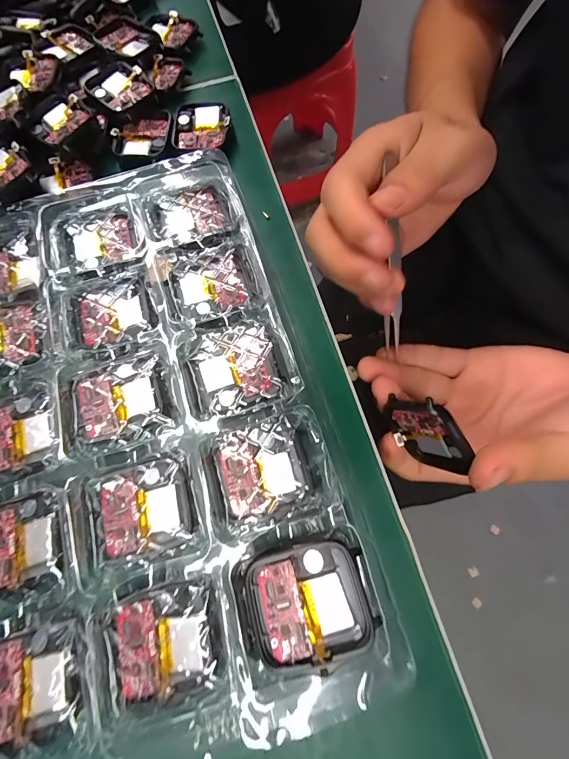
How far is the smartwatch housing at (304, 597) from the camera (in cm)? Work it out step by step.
Edges: (242, 626), (365, 588)
Real span ≈ 5.0 cm
Apparent span = √((365 - 242)² + (626 - 588)²) = 129 px
Focal length ≈ 360 px
Depth = focal length · real span / apparent span = 360 · 5.0 / 129 = 14.0 cm
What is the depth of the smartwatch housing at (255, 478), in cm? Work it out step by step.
Edges: (218, 489), (304, 456)
Real span ≈ 4.2 cm
Apparent span = √((304 - 218)² + (489 - 456)²) = 92 px
Depth = focal length · real span / apparent span = 360 · 4.2 / 92 = 16.4 cm
